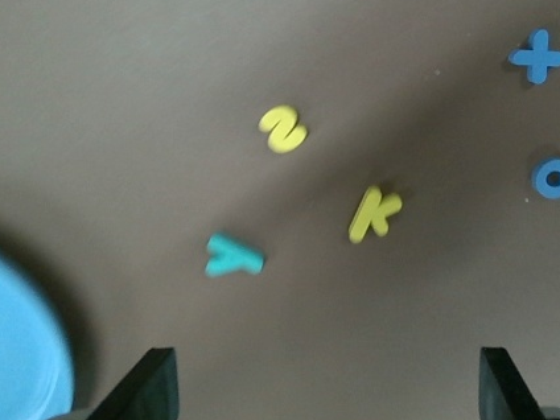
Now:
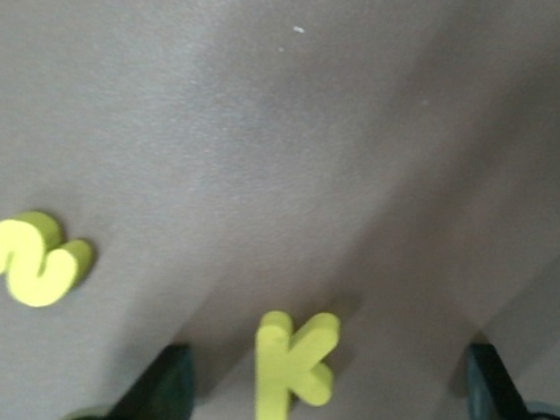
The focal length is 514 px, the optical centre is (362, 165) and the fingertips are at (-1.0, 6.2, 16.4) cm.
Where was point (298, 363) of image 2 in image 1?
[380, 213]
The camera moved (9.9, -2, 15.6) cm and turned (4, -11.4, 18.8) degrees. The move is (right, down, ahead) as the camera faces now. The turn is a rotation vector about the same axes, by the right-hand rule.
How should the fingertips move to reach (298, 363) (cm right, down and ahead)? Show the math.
Same point in image 1: (380, 213)
Lens distortion: small
Without the rotation = (380, 213) rotated by (-4, 11.4, -18.8) degrees = (505, 225)
Parallax in x = 505 − 298 = 207 px
Pixels from centre = 505 − 362 = 143 px
Depth = (focal length × move right − pixels from centre × move ahead) ÷ parallax = (514 × 9.9 − 143 × 15.6) ÷ 207 = (5088.6 − 2230.8) ÷ 207 = 2857.8 ÷ 207 = 13.8 cm
Right of the camera = (x − centre x) × depth ÷ focal length = (298 − 362) × 13.8 ÷ 514 = -1.7 cm
Down from the camera = (y − centre y) × depth ÷ focal length = (363 − 165) × 13.8 ÷ 514 = 5.3 cm
Offset = (right, down, depth) − fingertips = (-1.7, 5.3, 13.8) − (-1.0, 6.2, 16.4) = (-0.7, -0.9, -2.6) cm
Between the fingers? maybe
